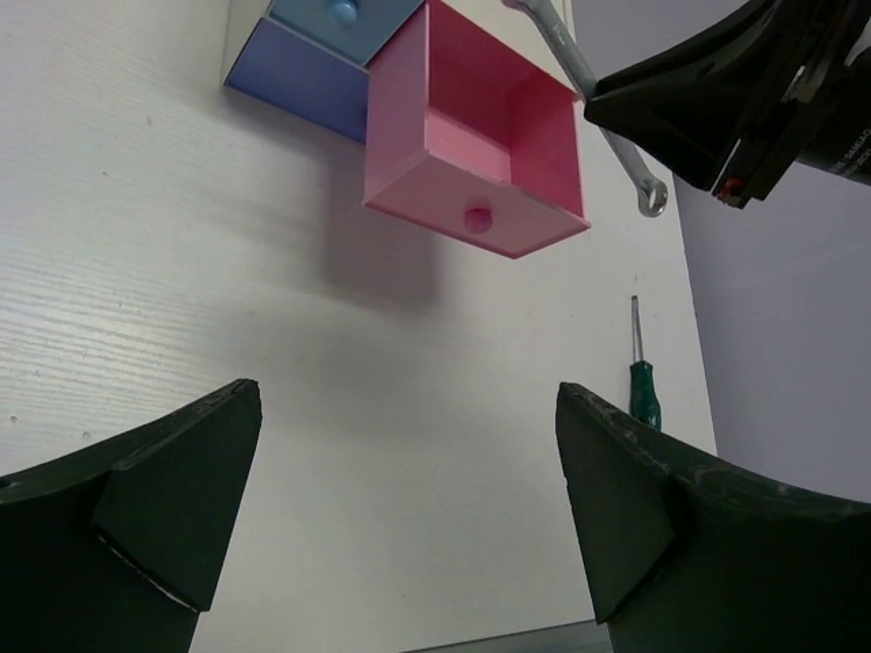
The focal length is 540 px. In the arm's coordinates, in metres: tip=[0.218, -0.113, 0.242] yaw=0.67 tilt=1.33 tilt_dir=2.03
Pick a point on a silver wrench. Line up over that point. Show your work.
Silver wrench: at (651, 189)
Where the gripper would land: (165, 465)
Gap right in the image ≈ 0.204 m
Gap up in the image ≈ 0.169 m
Image right, in the arm's axes = (cos(yaw), sin(yaw)) = (cos(0.67), sin(0.67)) = (0.784, 0.621)
Image up, in the arm's axes = (-sin(yaw), cos(yaw)) = (-0.621, 0.784)
Move = gap right · image right + gap up · image up = 0.204 · (0.784, 0.621) + 0.169 · (-0.621, 0.784) = (0.055, 0.259) m
New position = tip + move = (0.218, -0.113) + (0.055, 0.259) = (0.273, 0.146) m
Distance to move = √(0.055² + 0.259²) = 0.265 m
Lined up already (within 0.02 m)? 0.265 ≥ 0.02, so no
